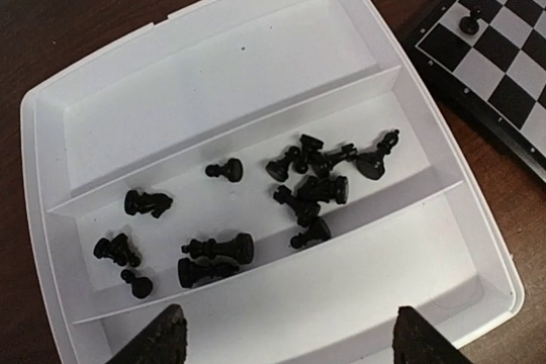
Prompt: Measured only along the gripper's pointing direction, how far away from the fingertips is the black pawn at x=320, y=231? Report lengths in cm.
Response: About 9.9 cm, forward only.

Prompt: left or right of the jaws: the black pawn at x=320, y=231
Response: Confirmed: right.

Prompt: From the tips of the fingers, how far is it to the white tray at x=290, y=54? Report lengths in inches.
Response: 7.8 in away.

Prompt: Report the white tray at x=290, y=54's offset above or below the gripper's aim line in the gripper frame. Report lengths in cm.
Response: It's 4.9 cm up in the gripper's frame.

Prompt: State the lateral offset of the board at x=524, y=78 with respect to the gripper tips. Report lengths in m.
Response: 0.174 m to the right, more or less.

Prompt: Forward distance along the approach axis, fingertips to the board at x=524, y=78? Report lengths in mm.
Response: 150 mm along the approach axis.

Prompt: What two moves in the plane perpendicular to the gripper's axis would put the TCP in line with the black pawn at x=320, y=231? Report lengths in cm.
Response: You'd move 1.8 cm to the right and 4.0 cm down.

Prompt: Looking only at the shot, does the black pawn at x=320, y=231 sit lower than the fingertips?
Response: No.

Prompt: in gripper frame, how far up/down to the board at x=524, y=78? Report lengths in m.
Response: The gripper's vertical error to the board at x=524, y=78, expressed in its own frame, is 0.049 m up.

